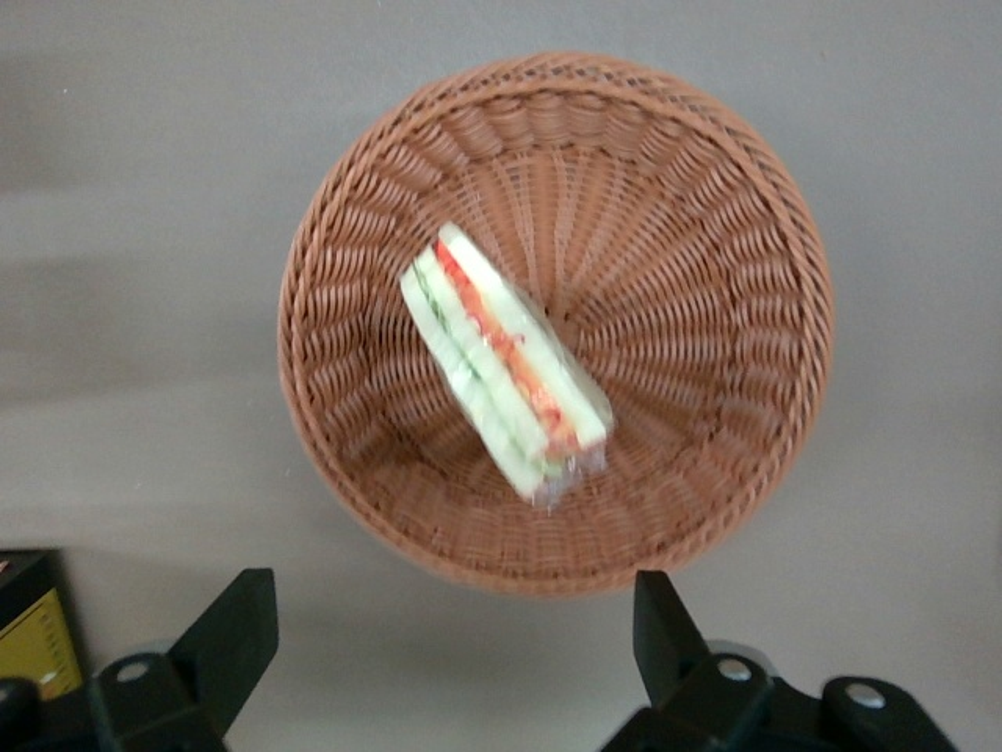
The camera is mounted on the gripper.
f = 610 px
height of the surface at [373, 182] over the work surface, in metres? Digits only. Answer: 0.047
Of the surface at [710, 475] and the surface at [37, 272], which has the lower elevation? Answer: surface at [37, 272]
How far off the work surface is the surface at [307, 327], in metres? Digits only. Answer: 0.050
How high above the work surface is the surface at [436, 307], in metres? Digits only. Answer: 0.059
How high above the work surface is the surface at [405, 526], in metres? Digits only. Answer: 0.049
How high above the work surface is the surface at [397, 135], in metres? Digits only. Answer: 0.058
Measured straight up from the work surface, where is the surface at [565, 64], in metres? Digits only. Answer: 0.058
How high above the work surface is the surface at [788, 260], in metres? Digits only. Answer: 0.052
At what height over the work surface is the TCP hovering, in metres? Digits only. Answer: 0.227
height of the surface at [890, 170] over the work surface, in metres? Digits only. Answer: 0.000
